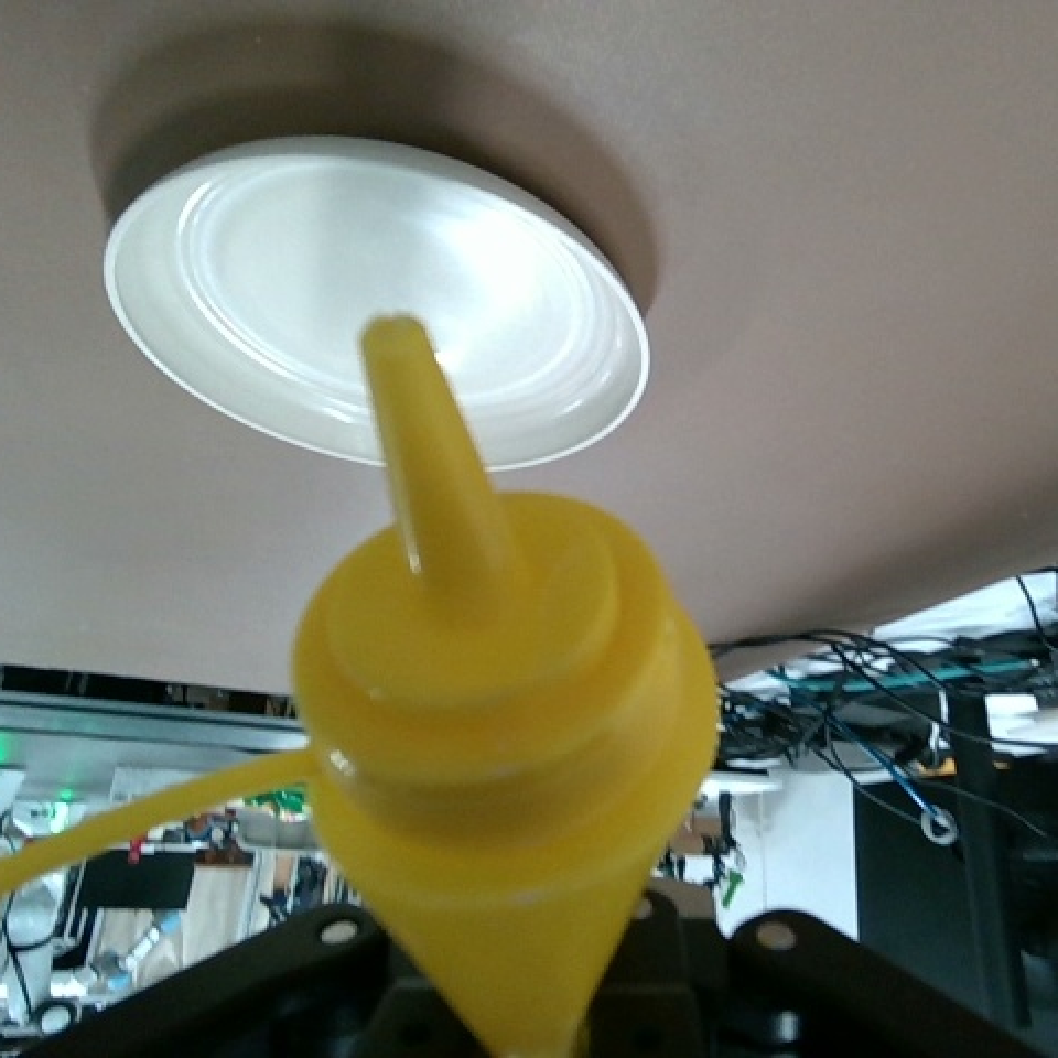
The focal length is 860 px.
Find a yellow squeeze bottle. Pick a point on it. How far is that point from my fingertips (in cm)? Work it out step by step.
Where the fingertips would meet: at (588, 843), depth ~ 16.4 cm
Yellow squeeze bottle: at (503, 677), depth ~ 8.3 cm
Ahead = object depth - fingertip depth = 8.3 - 16.4 = -8.1 cm
Right of the fingertips ~ -0.3 cm
Down from the fingertips ~ -4.6 cm
Distance = sqrt(ahead**2 + right**2 + down**2) = sqrt((-8.1)**2 + (-0.3)**2 + (-4.6)**2) = 9.3 cm
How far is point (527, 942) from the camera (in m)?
0.09
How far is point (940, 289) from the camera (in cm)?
32.9
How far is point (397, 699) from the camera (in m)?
0.08
